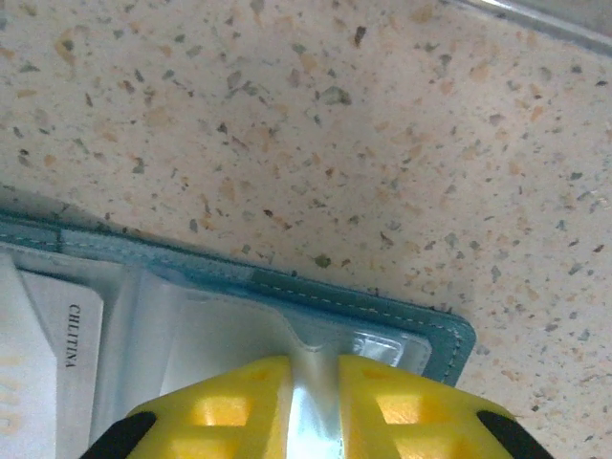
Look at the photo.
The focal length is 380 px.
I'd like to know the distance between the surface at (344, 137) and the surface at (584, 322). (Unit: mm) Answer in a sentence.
The distance from the surface at (344, 137) to the surface at (584, 322) is 79 millimeters.
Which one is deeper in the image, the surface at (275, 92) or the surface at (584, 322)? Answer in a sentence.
As for the surface at (584, 322) and the surface at (275, 92), the farther away is the surface at (584, 322).
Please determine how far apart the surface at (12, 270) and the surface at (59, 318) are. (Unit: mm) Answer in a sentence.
The surface at (59, 318) lies at a distance from the surface at (12, 270) of about 15 millimeters.
